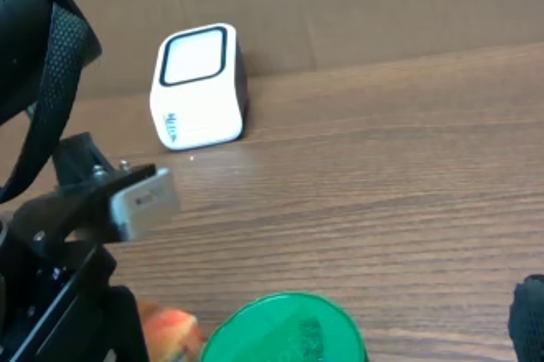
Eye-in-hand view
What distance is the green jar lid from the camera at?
0.203 metres.
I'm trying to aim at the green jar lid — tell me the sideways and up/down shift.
Slide 0.009 metres to the right and 0.100 metres down.
